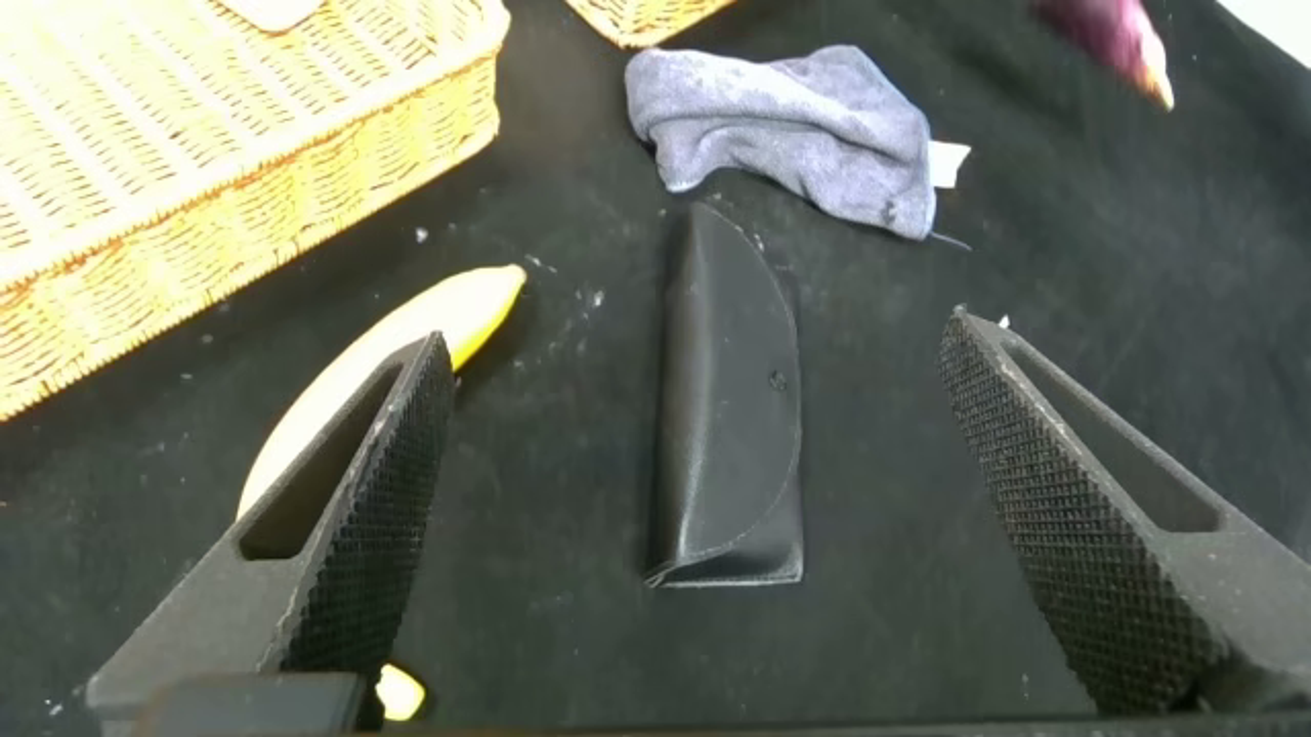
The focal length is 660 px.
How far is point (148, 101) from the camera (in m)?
0.313
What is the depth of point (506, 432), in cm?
29.0
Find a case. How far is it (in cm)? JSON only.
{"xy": [722, 410], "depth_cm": 27.9}
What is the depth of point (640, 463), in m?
0.298
